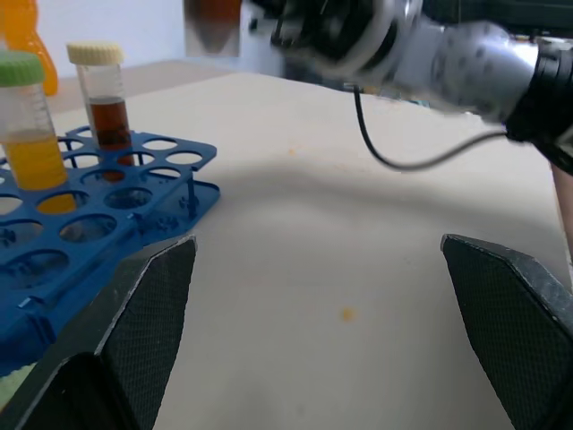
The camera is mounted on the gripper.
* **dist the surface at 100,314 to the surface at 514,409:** 81mm.
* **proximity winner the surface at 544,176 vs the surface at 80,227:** The surface at 80,227.
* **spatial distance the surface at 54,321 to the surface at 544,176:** 463mm.
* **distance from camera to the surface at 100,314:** 62mm.
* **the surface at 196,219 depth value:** 270mm.
